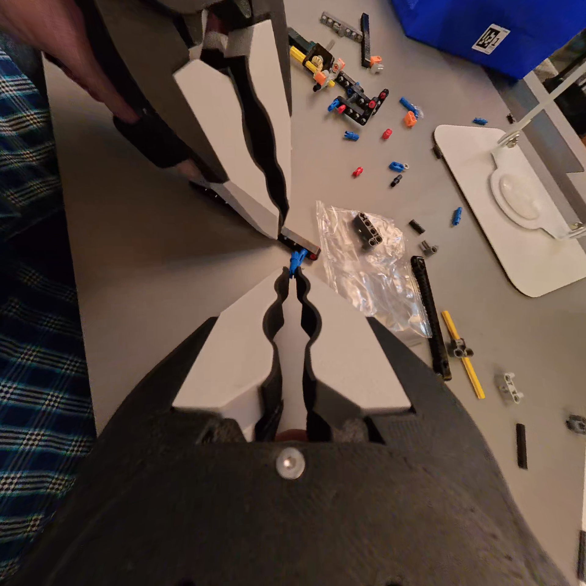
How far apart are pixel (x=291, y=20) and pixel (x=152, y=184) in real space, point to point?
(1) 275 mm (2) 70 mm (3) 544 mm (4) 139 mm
(1)
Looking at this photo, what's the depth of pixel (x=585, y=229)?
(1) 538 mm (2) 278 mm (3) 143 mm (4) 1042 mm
(2)
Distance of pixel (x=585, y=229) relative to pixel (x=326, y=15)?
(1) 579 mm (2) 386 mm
(2)
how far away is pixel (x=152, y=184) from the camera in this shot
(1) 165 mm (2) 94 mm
(1)
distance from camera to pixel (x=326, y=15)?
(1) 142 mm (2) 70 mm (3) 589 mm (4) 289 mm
(4)
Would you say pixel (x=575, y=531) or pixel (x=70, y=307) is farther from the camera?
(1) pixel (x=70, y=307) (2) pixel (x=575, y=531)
(2)
